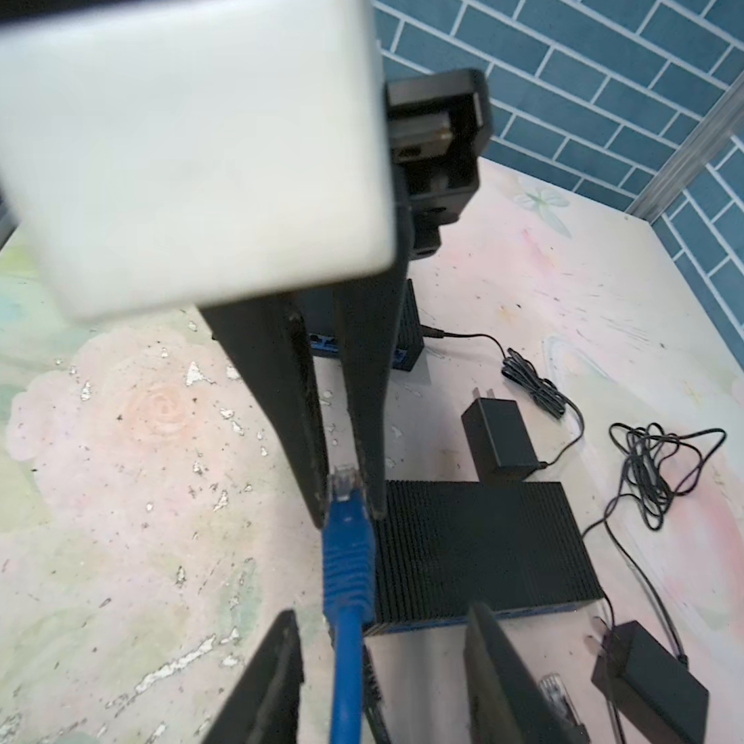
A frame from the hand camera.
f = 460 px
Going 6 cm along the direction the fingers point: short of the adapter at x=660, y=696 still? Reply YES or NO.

YES

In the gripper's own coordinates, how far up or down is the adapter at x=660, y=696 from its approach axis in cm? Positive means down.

16.3

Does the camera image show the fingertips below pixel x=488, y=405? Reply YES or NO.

YES

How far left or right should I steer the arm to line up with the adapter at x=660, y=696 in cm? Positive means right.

15.0

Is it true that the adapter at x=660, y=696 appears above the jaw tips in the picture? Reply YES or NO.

NO

